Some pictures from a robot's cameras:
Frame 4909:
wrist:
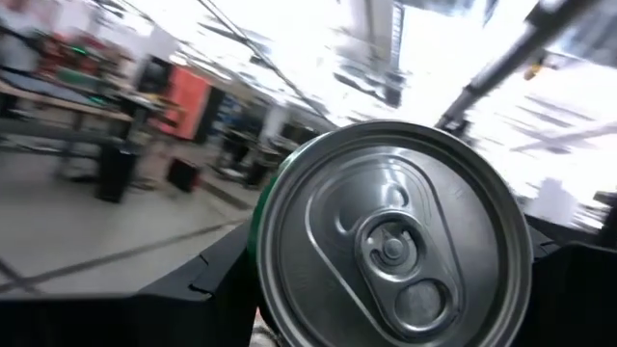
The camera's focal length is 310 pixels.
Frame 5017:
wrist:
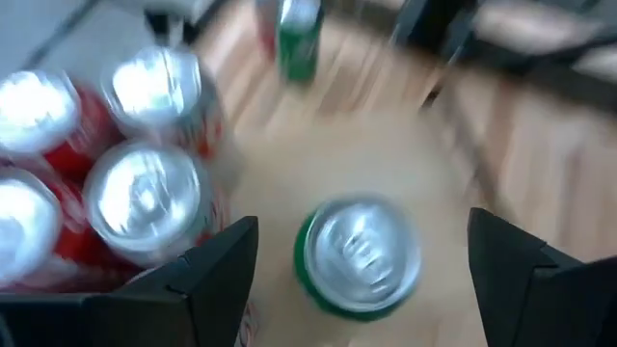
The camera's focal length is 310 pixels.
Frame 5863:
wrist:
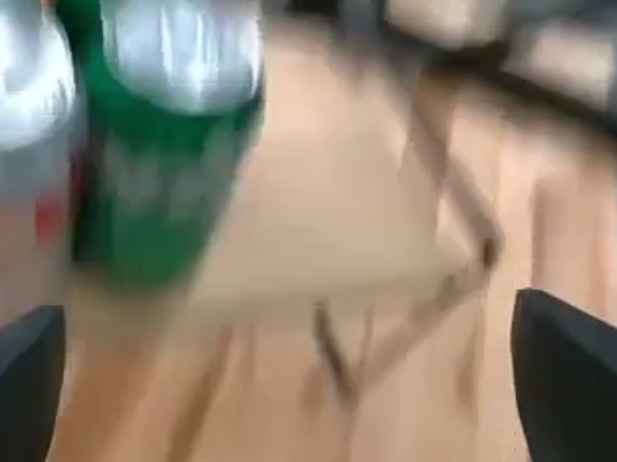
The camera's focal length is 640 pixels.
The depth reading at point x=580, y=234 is 2.2 feet.
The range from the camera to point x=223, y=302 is 1.0 feet.
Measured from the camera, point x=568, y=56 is 2.8 feet away.
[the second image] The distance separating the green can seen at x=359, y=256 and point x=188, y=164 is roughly 0.3 feet.
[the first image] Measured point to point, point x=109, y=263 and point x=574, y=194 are 16.5 feet apart.
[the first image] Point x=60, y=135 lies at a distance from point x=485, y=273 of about 12.6 feet.
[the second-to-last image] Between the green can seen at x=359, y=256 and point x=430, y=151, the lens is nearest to the green can seen at x=359, y=256.
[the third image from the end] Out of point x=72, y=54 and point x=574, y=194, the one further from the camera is point x=574, y=194.
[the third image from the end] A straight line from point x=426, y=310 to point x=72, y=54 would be 12.9 feet long.
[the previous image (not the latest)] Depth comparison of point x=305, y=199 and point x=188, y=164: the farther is point x=305, y=199.
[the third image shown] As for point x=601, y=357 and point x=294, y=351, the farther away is point x=294, y=351.
